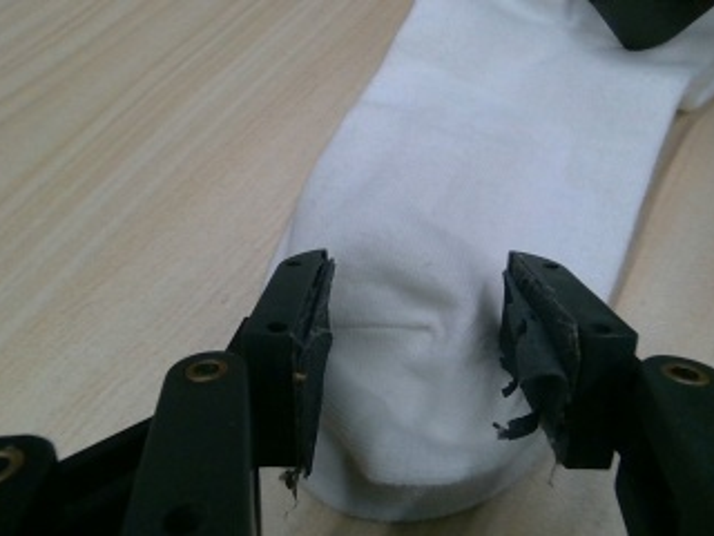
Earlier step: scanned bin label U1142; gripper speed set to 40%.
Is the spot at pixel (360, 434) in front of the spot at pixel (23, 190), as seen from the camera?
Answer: yes
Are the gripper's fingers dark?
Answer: Yes, the gripper's fingers are black.
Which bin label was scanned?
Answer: U1142
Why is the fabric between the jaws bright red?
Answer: It isn't red; it's white.
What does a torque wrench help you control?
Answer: It helps you control how tightly a bolt or nut is fastened.
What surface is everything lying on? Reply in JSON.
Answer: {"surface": "light wood-grain tabletop"}
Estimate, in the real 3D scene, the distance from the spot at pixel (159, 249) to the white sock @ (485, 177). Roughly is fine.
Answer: 9 cm
